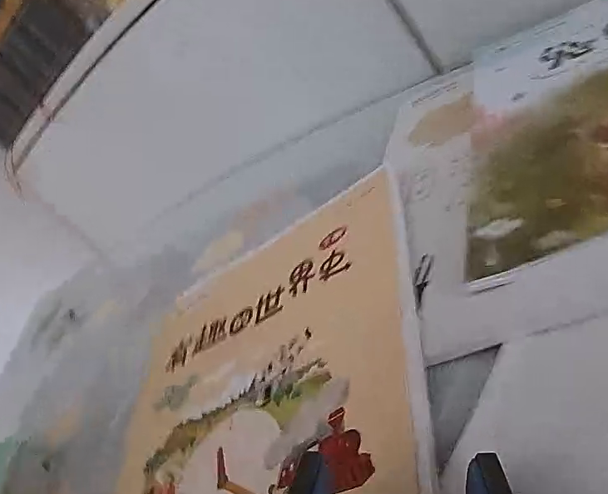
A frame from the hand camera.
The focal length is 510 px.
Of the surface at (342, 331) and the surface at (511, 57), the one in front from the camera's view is the surface at (342, 331).
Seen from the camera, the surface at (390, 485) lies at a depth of 12.8 centimetres.
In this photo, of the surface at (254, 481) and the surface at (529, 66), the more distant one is the surface at (529, 66).
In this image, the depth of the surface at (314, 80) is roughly 39.0 centimetres.
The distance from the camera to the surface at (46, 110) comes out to 47.9 centimetres.
